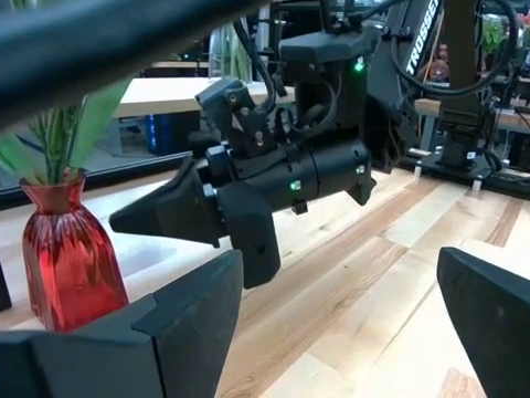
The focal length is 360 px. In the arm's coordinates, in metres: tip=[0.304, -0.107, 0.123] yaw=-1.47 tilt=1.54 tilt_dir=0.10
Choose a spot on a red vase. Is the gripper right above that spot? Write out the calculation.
Red vase: at (74, 280)
Where the gripper would land: below the picture
Offset right in the picture ≈ -0.162 m
Offset up in the picture ≈ 0.111 m
Picture right, in the arm's axes = (cos(yaw), sin(yaw)) = (cos(-1.47), sin(-1.47)) = (0.101, -0.995)
Picture up, in the arm's axes = (-sin(yaw), cos(yaw)) = (0.995, 0.101)
Move = offset right · picture right + offset up · picture up = -0.162 · (0.101, -0.995) + 0.111 · (0.995, 0.101) = (0.094, 0.172) m
Goal = tip + move = (0.304, -0.107) + (0.094, 0.172) = (0.398, 0.065) m
Distance to move = √(0.094² + 0.172²) = 0.196 m
Lined up (within 0.02 m)? 0.196 ≥ 0.02, so no
